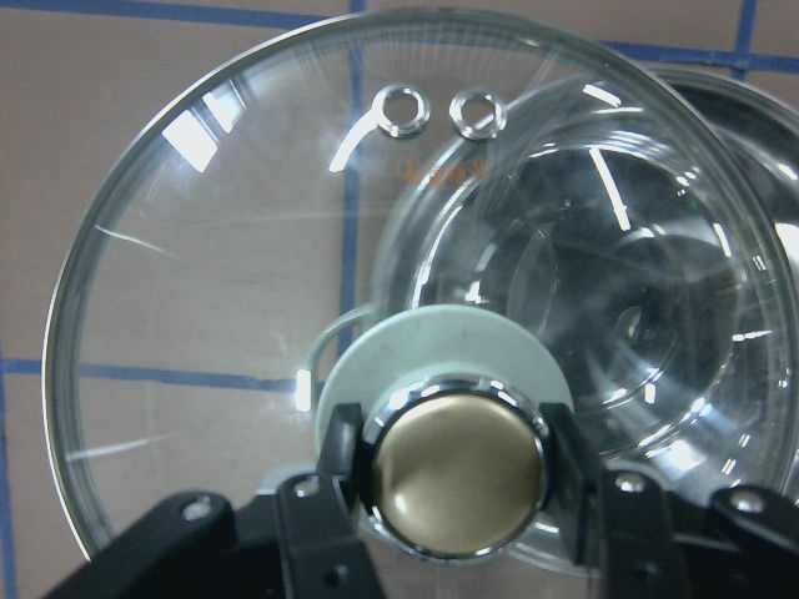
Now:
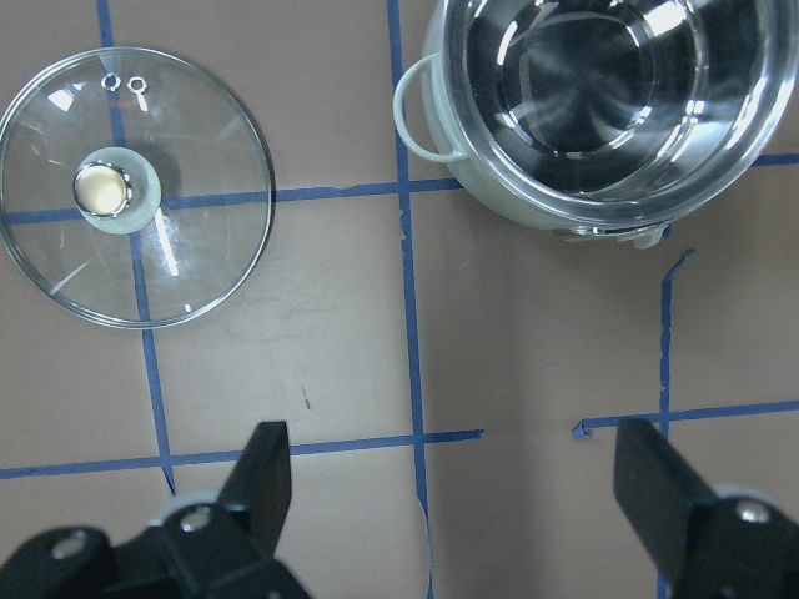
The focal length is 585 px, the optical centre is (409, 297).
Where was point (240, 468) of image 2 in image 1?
on the gripper
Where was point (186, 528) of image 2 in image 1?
on the gripper
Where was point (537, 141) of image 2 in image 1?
hidden
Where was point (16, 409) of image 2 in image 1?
out of view
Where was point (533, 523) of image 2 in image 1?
out of view
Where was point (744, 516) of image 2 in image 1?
on the gripper
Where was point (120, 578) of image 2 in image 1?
on the gripper
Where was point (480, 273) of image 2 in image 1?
hidden
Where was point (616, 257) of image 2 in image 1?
hidden
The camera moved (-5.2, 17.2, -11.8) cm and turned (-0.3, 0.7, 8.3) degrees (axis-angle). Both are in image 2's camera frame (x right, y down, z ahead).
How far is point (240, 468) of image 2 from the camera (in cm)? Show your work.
Match in image 1: it moves with the camera, so can't triangulate
Depth ≈ 12.0 cm
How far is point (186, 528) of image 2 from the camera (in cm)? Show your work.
Match in image 1: it moves with the camera, so can't triangulate
Depth ≈ 9.7 cm
